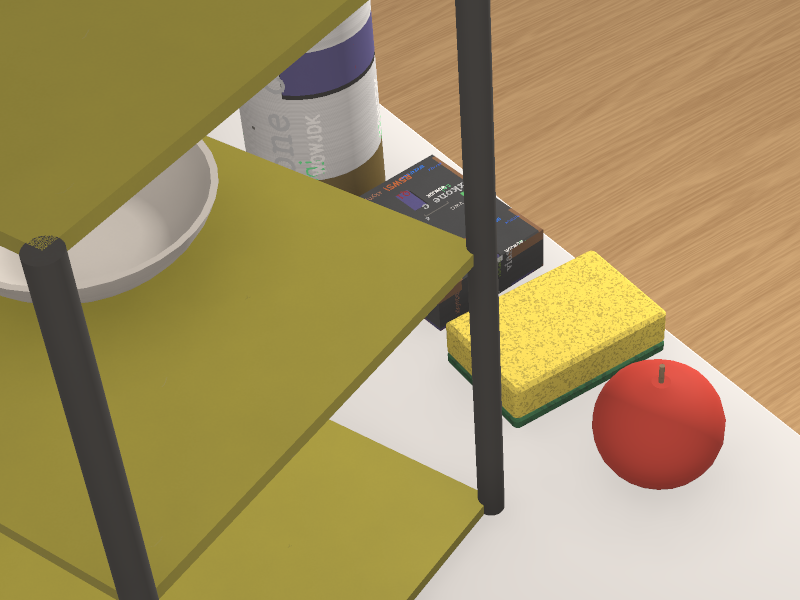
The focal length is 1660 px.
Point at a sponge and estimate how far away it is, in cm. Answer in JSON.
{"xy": [564, 335], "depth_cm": 81.5}
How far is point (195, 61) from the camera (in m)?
0.500
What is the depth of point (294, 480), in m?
0.785
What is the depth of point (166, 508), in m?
0.575
